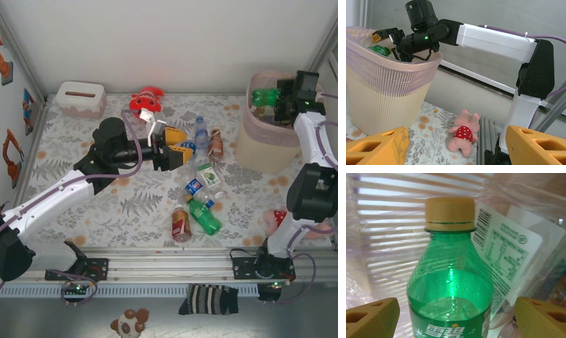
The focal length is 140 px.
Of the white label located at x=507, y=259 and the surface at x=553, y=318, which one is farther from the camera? white label located at x=507, y=259
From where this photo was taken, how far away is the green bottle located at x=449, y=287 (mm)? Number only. 78
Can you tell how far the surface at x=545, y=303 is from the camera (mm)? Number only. 81
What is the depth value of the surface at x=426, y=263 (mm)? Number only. 84
